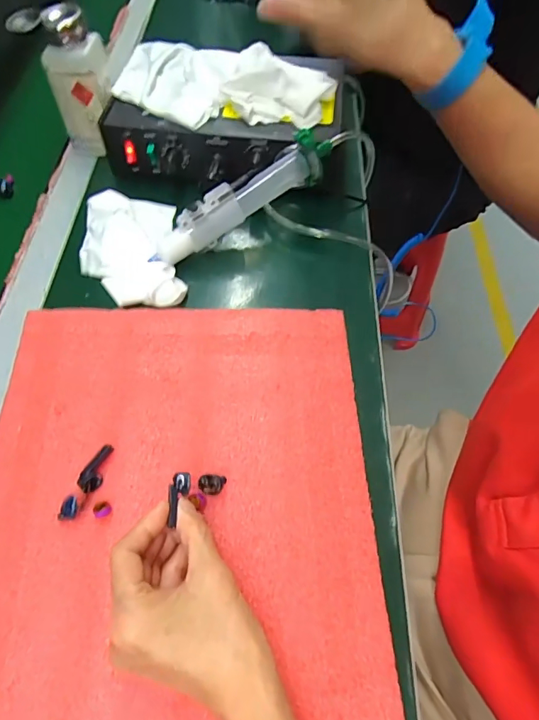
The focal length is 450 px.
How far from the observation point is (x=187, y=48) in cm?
48.5

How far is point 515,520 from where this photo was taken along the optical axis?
268 millimetres

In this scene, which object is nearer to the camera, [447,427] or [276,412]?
[276,412]

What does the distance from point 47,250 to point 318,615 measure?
1.297 ft

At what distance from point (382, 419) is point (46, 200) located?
402mm

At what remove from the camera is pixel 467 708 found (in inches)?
12.67

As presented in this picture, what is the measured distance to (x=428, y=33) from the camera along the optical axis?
307 millimetres

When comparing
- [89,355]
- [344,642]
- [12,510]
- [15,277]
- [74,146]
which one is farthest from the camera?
[74,146]

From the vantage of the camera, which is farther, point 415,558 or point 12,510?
point 415,558

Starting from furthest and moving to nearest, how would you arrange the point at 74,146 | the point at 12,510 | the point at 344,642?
the point at 74,146 > the point at 12,510 > the point at 344,642

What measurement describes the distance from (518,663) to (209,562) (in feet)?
0.59

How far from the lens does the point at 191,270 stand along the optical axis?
441mm

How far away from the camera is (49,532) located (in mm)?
279

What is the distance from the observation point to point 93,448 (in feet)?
1.01

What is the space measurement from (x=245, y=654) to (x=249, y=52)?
48.9cm

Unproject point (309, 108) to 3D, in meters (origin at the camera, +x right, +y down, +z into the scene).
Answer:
(0.037, -0.241, 0.443)

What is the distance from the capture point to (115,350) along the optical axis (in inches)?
13.90

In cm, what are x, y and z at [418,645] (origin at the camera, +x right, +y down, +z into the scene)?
(11.8, 22.8, 35.4)

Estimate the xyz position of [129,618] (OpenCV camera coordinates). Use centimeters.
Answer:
(-6.7, 12.4, 20.4)

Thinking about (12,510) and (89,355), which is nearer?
(12,510)

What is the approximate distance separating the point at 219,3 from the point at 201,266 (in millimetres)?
513

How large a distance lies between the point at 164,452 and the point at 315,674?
164 millimetres

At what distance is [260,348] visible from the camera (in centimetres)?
36.1
